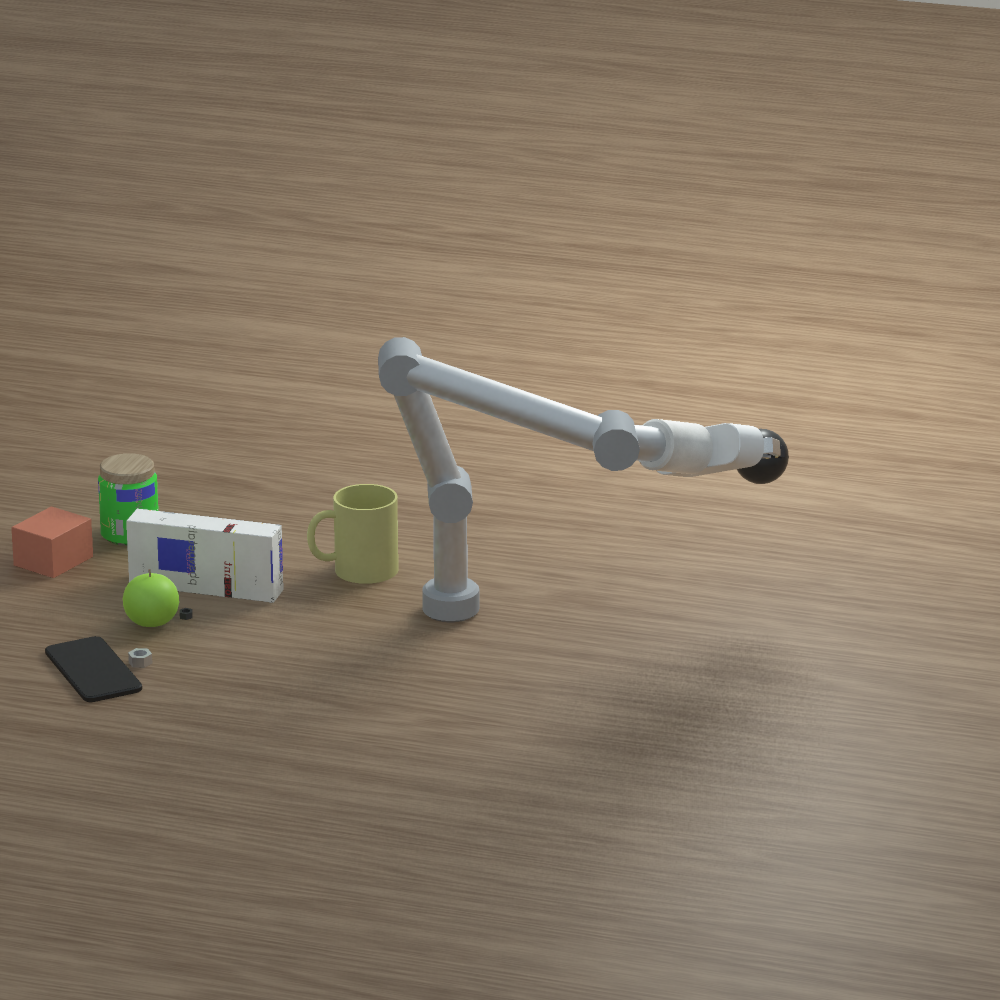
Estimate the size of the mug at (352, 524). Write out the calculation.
Real size ≈ 12.6 cm
Opposite edges: (352, 485), (352, 581)
Size in pixels = 581 − 485 = 96 px
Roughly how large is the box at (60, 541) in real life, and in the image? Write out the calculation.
Real size ≈ 10.1 cm
Opposite edges: (12, 544), (91, 540)
Size in pixels = √((91 − 12)² + (544 − 540)²) = 79 px
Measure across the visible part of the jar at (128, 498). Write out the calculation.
Real size ≈ 7.5 cm
Opposite edges: (99, 500), (157, 497)
Size in pixels = √((157 − 99)² + (500 − 497)²) = 58 px
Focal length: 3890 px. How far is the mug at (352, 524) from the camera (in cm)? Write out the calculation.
Distance = focal length × real size / size in pixels = 3890 × 12.6 / 96 = 510.6 cm
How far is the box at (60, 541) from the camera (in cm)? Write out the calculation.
Distance = focal length × real size / size in pixels = 3890 × 10.1 / 79 = 497.3 cm
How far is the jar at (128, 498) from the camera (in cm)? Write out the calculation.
Distance = focal length × real size / size in pixels = 3890 × 7.5 / 58 = 503.0 cm
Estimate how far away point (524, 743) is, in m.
4.570
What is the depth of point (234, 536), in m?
4.892
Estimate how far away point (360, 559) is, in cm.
495.4
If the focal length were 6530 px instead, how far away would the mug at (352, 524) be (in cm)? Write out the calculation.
Distance = focal length × real size / size in pixels = 6530 × 12.6 / 96 = 857.1 cm
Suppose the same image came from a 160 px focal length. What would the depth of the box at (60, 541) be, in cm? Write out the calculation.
Distance = focal length × real size / size in pixels = 160 × 10.1 / 79 = 20.5 cm
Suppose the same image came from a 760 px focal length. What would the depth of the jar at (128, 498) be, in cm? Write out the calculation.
Distance = focal length × real size / size in pixels = 760 × 7.5 / 58 = 98.3 cm
